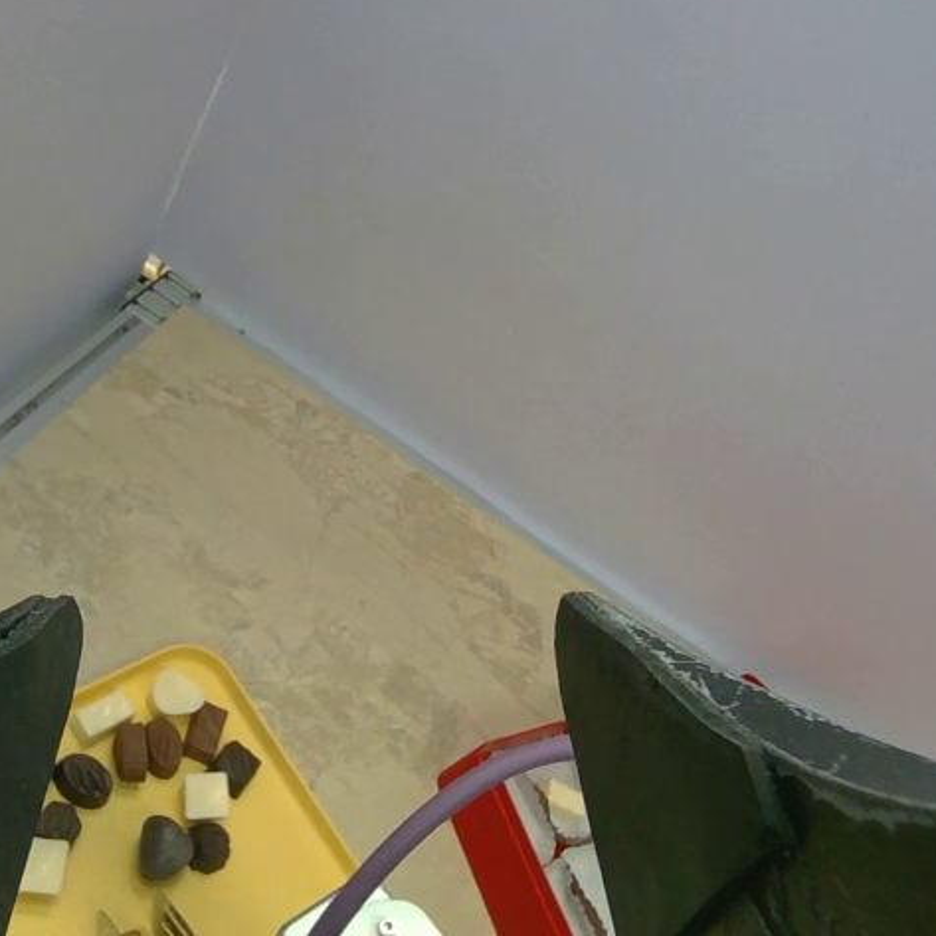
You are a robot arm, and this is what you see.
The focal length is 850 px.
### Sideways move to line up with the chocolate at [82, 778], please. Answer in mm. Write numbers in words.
Left one hundred fifty millimetres.

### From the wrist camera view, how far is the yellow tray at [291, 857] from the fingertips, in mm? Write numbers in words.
Four hundred thirty-eight millimetres.

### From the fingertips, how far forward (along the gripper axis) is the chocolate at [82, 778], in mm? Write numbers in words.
One hundred fourteen millimetres.

